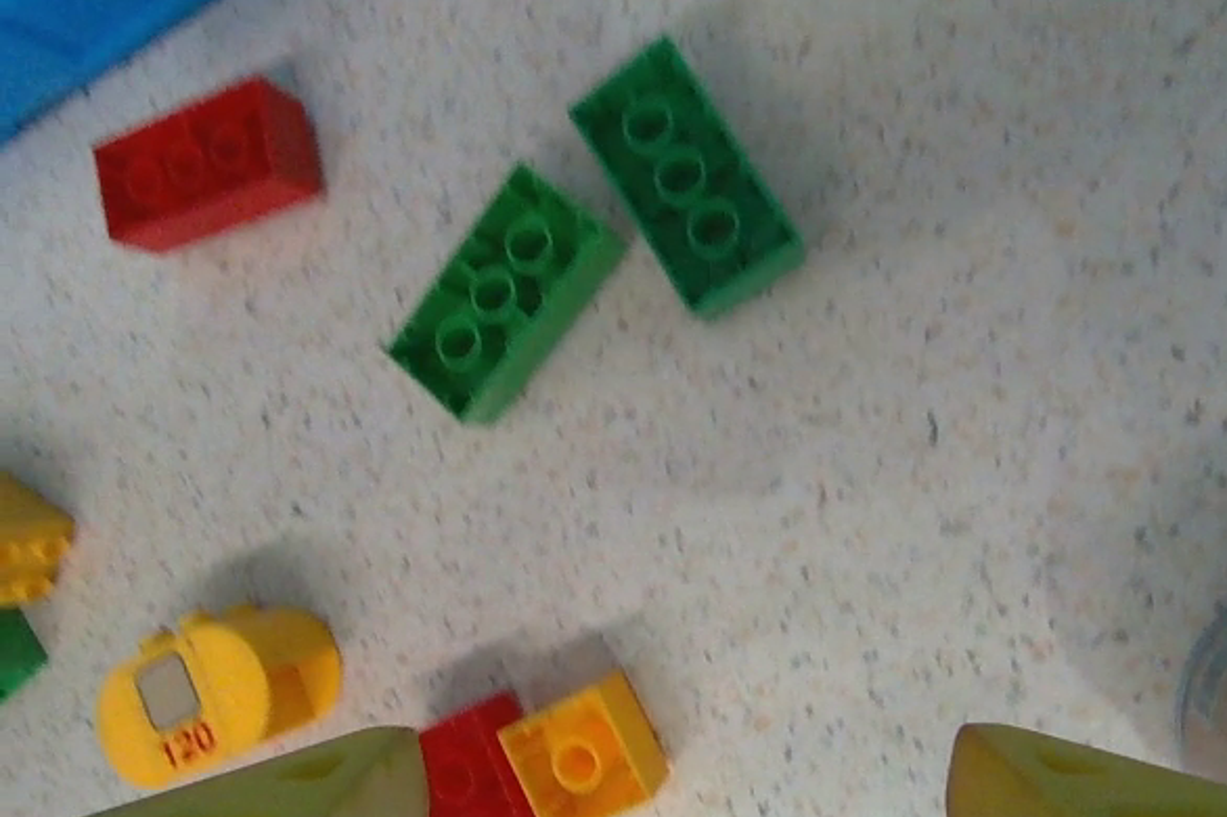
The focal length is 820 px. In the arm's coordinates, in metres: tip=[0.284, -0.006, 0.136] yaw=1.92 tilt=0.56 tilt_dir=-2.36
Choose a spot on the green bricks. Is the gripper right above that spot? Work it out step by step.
Green bricks: at (689, 177)
Spot straight below the gripper: (807, 614)
Gap right in the picture: about -0.024 m
Gap up in the picture: about 0.111 m
Picture right, in the arm's axes = (cos(yaw), sin(yaw)) = (cos(1.92), sin(1.92)) = (-0.342, 0.940)
Picture up, in the arm's axes = (-sin(yaw), cos(yaw)) = (-0.940, -0.342)
Move = gap right * picture right + gap up * picture up = -0.024 * (-0.342, 0.940) + 0.111 * (-0.940, -0.342) = (-0.096, -0.061) m
Goal = tip + move = (0.284, -0.006) + (-0.096, -0.061) = (0.188, -0.067) m
Length of the move = sqrt((-0.096)^2 + (-0.061)^2) = 0.114 m
Lined up (within 0.02 m)? 0.114 >= 0.02, so no
